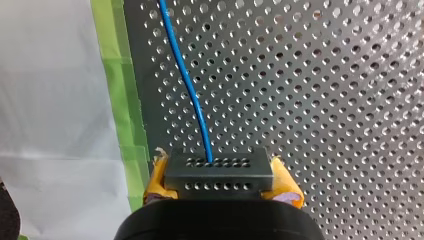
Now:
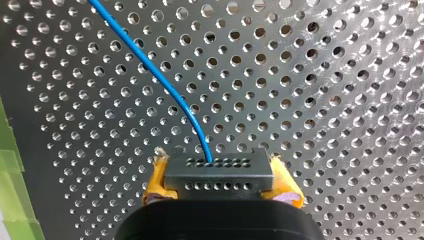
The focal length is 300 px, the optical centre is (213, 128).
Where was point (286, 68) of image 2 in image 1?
[352, 92]
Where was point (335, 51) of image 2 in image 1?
[389, 80]
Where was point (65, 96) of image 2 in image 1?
[187, 109]
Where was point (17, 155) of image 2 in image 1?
[146, 149]
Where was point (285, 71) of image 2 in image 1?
[352, 94]
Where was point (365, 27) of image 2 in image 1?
[412, 65]
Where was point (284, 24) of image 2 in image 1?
[353, 62]
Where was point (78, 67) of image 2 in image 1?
[200, 90]
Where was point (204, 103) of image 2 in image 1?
[289, 115]
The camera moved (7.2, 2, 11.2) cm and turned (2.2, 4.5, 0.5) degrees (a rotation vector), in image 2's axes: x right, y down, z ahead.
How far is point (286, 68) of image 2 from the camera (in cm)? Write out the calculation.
Match in image 1: (352, 92)
Lens distortion: small
Corrected for the turn = (352, 92) rotated by (-2.2, -4.5, -0.5) degrees = (324, 104)
Disparity in x = 324 - 286 = 38 px
Pixels from centre = 324 - 213 = 111 px
Depth = (focal length * move right - pixels from centre * move ahead) / disparity = (300 * 7.2 - 111 * 11.2) / 38 = (2160 - 1243.2) / 38 = 916.8 / 38 = 24.1 cm
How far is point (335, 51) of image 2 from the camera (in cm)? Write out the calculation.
Match in image 1: (389, 80)
Lens distortion: small
Corrected for the turn = (389, 80) rotated by (-2.2, -4.5, -0.5) degrees = (357, 92)
Disparity in y = 92 - 51 = 41 px
Pixels from centre = 92 - 128 = -36 px
Depth = (focal length * move down - pixels from centre * move ahead) / disparity = (300 * 2 - (-36) * 11.2) / 41 = (600 - (-403.2)) / 41 = 1003.2 / 41 = 24.5 cm
